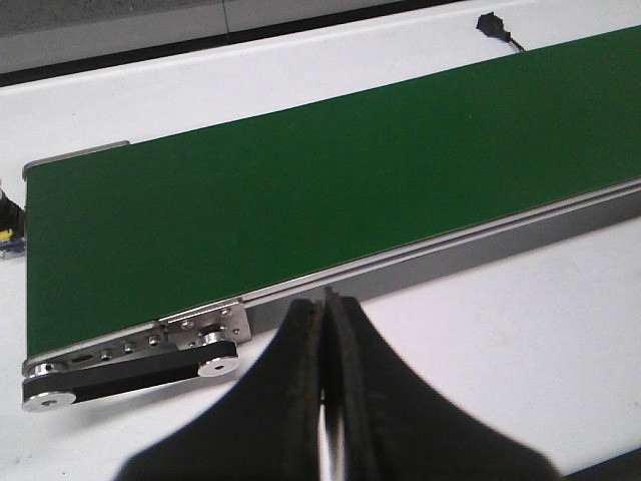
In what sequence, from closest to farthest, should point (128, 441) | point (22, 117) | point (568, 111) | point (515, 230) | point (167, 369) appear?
point (167, 369), point (128, 441), point (515, 230), point (568, 111), point (22, 117)

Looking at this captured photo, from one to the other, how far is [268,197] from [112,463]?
0.201 metres

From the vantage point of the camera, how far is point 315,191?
356mm

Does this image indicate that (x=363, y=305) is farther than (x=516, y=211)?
Yes

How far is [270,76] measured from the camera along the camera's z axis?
0.522 meters

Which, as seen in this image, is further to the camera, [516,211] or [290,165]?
[290,165]

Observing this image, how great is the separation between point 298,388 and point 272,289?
242mm

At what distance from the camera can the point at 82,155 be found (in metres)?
0.373

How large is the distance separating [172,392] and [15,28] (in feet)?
1.241

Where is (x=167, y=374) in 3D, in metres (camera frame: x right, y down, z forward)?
(-0.096, 0.097, 0.308)

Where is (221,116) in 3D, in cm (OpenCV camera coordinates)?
(-9.9, -10.1, 49.1)

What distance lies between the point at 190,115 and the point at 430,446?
47.1 centimetres

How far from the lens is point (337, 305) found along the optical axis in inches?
4.44

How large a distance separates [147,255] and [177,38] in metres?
0.304

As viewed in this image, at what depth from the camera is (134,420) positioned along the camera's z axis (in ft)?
1.099

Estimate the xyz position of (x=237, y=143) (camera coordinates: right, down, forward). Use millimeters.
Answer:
(-65, -58, 381)

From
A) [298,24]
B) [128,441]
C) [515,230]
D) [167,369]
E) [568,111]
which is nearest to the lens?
[167,369]

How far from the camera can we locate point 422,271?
0.378m

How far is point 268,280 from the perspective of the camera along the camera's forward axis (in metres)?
0.317

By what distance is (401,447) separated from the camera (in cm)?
6.2

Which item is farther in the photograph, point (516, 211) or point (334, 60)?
point (334, 60)

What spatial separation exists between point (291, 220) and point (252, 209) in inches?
1.16

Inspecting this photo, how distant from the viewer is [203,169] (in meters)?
0.367
